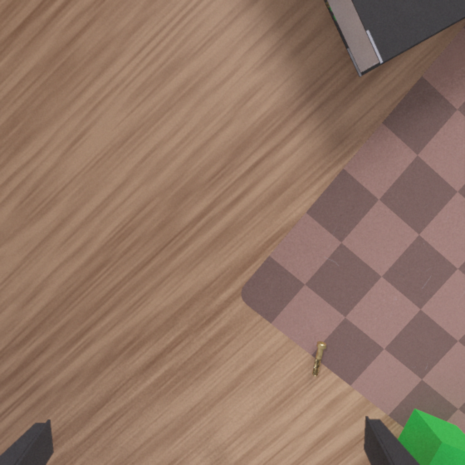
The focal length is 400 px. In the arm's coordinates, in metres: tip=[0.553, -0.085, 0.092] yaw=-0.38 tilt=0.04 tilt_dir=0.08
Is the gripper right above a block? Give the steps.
Block: pixel (433, 440)
Spot straight below the gripper: (213, 308)
Offset right in the picture ≈ 0.136 m
Offset up in the picture ≈ -0.080 m
Picture right, in the arm's axes = (cos(yaw), sin(yaw)) = (cos(-0.38), sin(-0.38)) = (0.929, -0.371)
Picture up, in the arm's axes = (-sin(yaw), cos(yaw)) = (0.371, 0.929)
Move = offset right × picture right + offset up × picture up = 0.136 × (0.929, -0.371) + (-0.080) × (0.371, 0.929) = (0.097, -0.125) m
Target = tip + move = (0.553, -0.085) + (0.097, -0.125) = (0.650, -0.210) m
Length of the move = √(0.097² + (-0.125)²) = 0.158 m
Lined up (within 0.02 m)? 0.158 ≥ 0.02, so no
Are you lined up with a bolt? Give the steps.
Bolt: pixel (318, 357)
Spot straight below the gripper: (213, 308)
Offset right in the picture ≈ 0.069 m
Offset up in the picture ≈ -0.034 m
Picture right, in the arm's axes = (cos(yaw), sin(yaw)) = (cos(-0.38), sin(-0.38)) = (0.929, -0.371)
Picture up, in the arm's axes = (-sin(yaw), cos(yaw)) = (0.371, 0.929)
Move = offset right × picture right + offset up × picture up = 0.069 × (0.929, -0.371) + (-0.034) × (0.371, 0.929) = (0.051, -0.057) m
Target = tip + move = (0.553, -0.085) + (0.051, -0.057) = (0.604, -0.142) m
Length of the move = √(0.051² + (-0.057)²) = 0.076 m
Lined up (within 0.02 m)? 0.076 ≥ 0.02, so no
